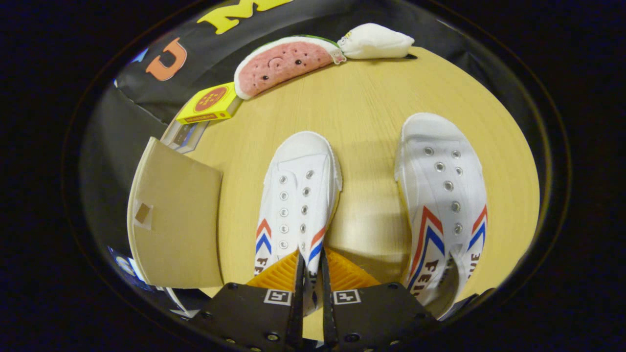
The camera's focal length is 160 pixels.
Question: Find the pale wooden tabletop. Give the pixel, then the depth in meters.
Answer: (364, 104), 0.215 m

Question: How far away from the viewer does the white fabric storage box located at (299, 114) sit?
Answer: I can't see the white fabric storage box here.

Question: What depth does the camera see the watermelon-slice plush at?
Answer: 0.257 m

